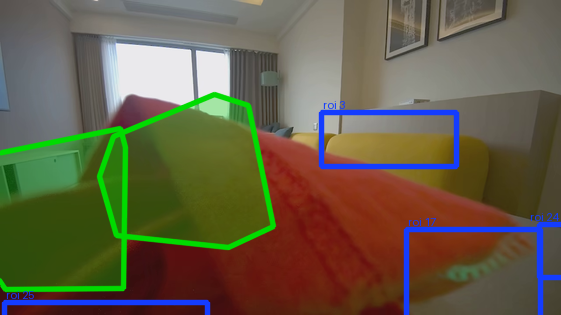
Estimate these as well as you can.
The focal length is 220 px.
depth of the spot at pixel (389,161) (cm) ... 122
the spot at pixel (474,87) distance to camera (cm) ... 134
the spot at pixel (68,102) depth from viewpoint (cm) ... 261
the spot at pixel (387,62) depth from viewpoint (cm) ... 199
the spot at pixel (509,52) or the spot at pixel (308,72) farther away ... spot at pixel (308,72)
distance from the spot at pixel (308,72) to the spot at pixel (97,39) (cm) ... 293
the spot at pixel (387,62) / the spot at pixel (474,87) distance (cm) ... 81
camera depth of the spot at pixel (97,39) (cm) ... 289
